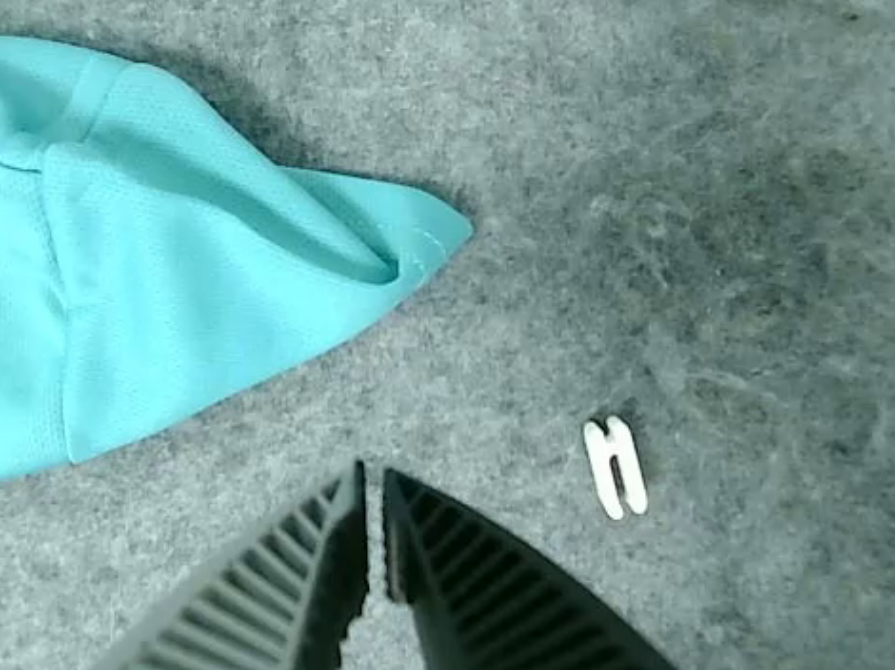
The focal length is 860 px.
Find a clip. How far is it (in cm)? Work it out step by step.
Pixel: (614, 469)
Edges: (604, 419), (624, 504)
Span in pixels = sqrt((624 - 604)^2 + (504 - 419)^2) = 87 px
Physical span: about 1.9 cm
Distance = focal length * physical span / span in pixels = 860 * 1.9 / 87 = 18.8 cm
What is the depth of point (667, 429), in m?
0.185
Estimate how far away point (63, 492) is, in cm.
19.8
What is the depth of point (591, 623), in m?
0.097
